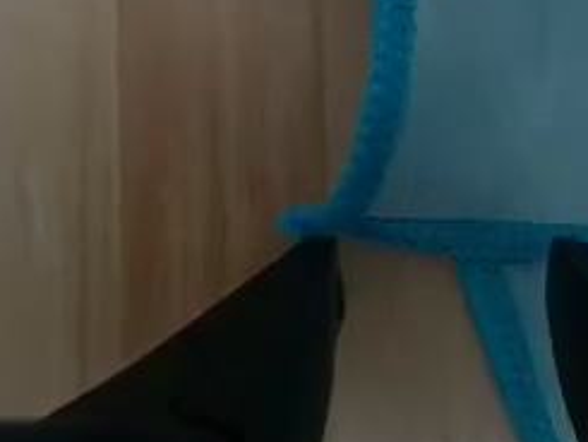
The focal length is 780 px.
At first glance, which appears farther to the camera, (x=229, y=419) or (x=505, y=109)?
(x=505, y=109)

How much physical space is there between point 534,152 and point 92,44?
0.062 metres

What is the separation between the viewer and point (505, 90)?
0.352ft

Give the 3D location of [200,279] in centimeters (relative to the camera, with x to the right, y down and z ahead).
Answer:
(-1.2, 0.7, 10.3)

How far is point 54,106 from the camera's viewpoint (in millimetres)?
98

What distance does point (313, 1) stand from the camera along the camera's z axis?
0.103 m

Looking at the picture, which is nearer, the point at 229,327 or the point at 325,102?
the point at 229,327

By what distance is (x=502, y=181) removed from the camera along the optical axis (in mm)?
110

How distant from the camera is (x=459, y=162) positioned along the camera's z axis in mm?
108

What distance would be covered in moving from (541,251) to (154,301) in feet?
0.178

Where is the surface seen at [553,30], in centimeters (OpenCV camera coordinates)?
(3.8, -2.8, 10.8)

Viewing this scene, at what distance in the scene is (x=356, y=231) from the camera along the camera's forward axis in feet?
0.349

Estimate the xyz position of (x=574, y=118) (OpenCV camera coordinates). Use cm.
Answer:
(4.1, -1.5, 11.0)

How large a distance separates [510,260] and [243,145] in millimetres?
42

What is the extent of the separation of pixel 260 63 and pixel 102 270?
0.108 feet

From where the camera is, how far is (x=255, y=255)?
104mm

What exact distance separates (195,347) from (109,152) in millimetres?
35

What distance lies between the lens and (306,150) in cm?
10.5

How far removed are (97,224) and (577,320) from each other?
0.060m

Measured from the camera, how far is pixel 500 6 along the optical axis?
0.345 ft

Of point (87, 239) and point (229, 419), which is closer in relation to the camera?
point (229, 419)
